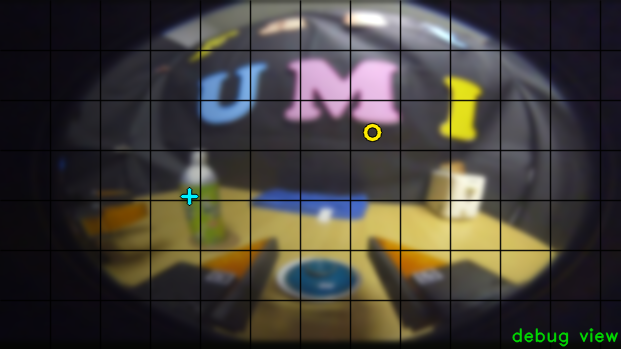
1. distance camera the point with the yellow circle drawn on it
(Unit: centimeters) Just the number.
47.6
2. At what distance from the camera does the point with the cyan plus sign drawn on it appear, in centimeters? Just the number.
19.0
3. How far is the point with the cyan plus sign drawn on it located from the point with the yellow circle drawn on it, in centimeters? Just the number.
49.8
